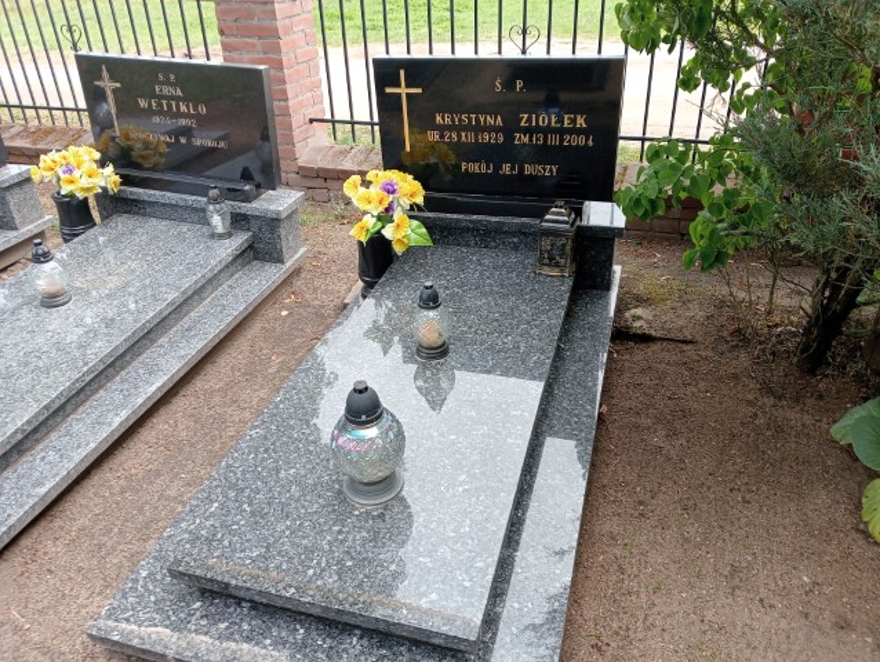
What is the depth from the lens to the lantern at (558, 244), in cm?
250.7
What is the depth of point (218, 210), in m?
2.847
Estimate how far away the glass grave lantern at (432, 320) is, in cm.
220.4
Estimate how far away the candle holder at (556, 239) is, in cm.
250.7
